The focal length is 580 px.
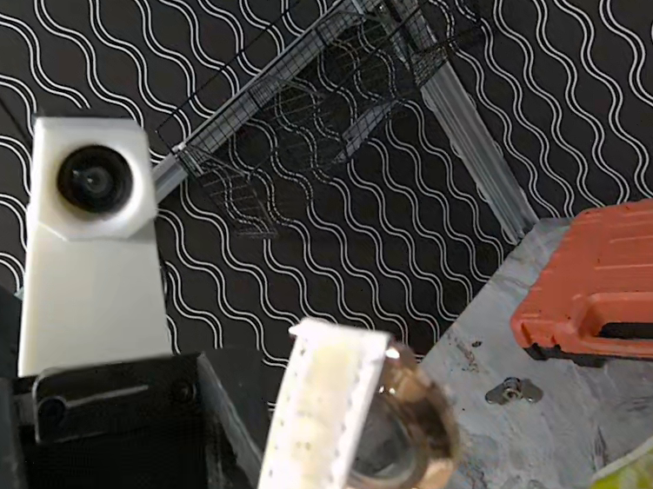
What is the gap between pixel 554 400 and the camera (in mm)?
599

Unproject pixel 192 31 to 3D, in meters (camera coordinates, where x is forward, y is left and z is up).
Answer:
(0.698, 0.161, 0.231)

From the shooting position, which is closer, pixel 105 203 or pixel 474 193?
pixel 105 203

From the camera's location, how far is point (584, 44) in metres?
0.696

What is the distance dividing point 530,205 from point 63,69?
680 millimetres

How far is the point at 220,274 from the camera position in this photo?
28.74 inches

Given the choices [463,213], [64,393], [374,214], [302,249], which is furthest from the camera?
[463,213]

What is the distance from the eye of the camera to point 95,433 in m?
0.169

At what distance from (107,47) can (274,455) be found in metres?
0.654

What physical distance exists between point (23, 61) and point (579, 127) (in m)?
0.658

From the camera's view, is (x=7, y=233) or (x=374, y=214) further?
(x=374, y=214)

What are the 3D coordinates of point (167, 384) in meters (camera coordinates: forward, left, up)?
(0.180, 0.051, -0.042)

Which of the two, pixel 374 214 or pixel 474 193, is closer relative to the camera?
pixel 374 214

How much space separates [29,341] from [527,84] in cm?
73.4

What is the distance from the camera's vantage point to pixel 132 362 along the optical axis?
0.177m

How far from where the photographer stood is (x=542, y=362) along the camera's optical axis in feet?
2.135

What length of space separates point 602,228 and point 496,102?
9.90 inches

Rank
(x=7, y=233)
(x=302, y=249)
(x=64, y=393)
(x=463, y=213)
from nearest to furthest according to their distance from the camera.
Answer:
1. (x=64, y=393)
2. (x=7, y=233)
3. (x=302, y=249)
4. (x=463, y=213)

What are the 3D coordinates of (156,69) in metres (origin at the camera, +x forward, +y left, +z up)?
(0.678, 0.199, 0.186)

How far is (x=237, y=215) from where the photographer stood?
0.739 metres

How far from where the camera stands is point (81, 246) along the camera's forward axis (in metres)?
0.178

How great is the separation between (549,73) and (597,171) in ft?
0.465

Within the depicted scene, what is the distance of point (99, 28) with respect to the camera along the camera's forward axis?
647 millimetres
